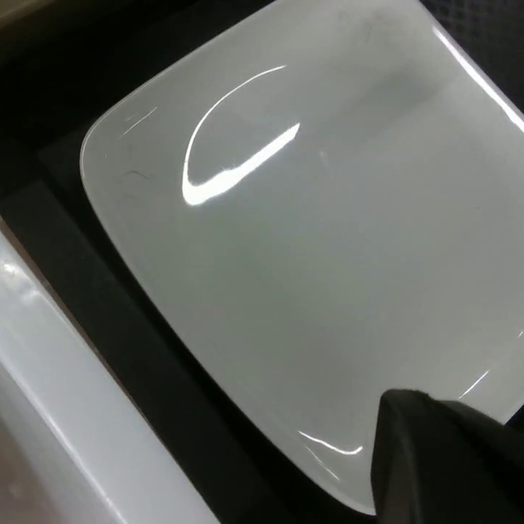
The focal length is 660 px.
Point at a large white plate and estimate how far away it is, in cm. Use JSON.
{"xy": [371, 244], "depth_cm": 34.5}
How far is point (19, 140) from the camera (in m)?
0.324
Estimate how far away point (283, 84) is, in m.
0.363
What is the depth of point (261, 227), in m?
0.334
